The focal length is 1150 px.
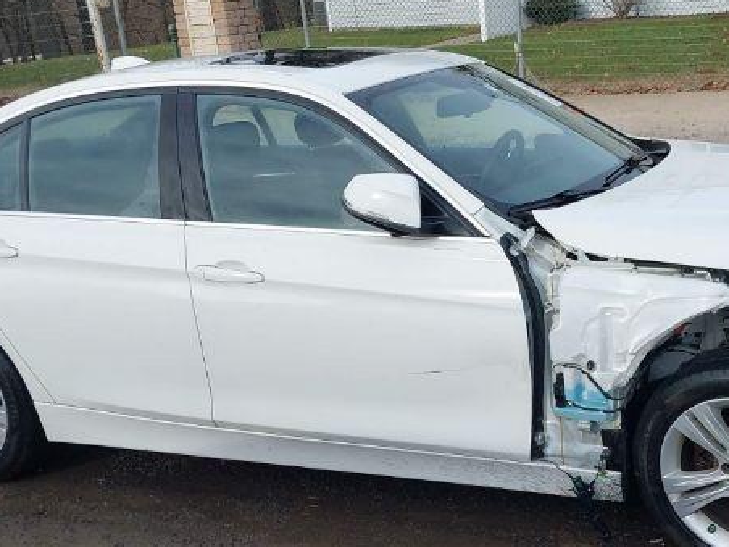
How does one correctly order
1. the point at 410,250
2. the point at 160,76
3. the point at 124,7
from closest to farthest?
the point at 410,250
the point at 160,76
the point at 124,7

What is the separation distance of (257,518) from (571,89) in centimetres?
1147

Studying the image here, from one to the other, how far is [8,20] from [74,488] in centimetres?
2223

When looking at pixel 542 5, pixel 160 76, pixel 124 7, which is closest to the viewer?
pixel 160 76

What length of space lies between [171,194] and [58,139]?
658mm

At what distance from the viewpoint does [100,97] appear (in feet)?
14.9

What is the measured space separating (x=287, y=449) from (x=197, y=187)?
3.28 ft

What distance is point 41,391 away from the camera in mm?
4635

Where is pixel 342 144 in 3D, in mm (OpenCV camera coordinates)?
(-73, -451, 4044)

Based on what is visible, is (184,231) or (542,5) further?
(542,5)

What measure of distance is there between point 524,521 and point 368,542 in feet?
1.87

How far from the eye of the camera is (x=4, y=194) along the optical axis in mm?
4701

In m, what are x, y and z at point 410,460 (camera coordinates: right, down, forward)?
(0.16, 0.65, 3.97)

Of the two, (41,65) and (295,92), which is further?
(41,65)

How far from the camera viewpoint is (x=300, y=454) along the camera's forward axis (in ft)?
13.7

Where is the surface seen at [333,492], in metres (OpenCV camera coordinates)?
(-0.12, 0.86, 4.55)

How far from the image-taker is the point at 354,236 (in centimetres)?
388

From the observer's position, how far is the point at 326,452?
162 inches

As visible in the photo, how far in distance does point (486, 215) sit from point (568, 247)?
299mm

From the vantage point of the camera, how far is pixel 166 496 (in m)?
4.70

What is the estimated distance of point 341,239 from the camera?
154 inches

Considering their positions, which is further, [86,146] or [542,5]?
[542,5]

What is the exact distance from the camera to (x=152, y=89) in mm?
4419
